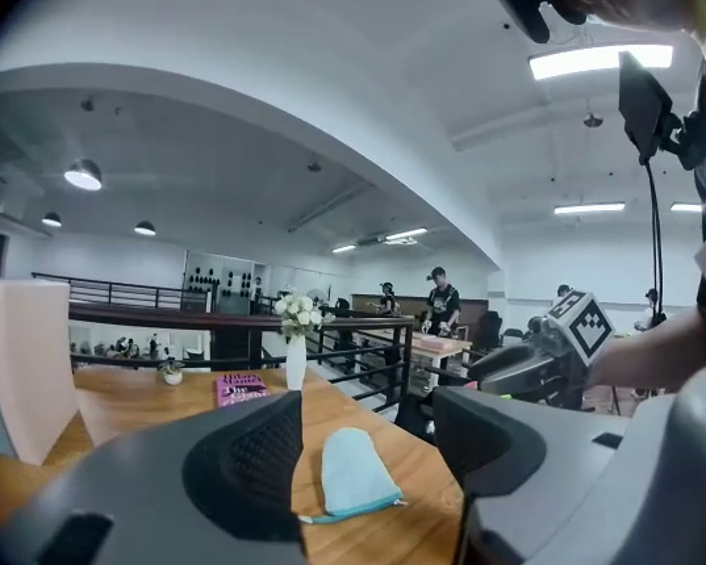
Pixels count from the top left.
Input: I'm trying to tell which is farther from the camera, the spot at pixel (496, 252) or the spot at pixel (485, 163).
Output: The spot at pixel (496, 252) is deeper.
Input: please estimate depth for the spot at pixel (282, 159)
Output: It's 3.04 metres away.
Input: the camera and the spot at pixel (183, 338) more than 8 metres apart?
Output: nope
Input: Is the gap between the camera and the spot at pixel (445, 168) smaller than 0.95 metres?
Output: nope
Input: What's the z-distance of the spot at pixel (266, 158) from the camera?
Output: 2.99 metres from the camera.
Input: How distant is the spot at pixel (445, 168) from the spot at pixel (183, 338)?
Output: About 5.83 metres apart.
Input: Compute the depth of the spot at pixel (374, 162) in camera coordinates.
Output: I'd estimate 1.37 metres.
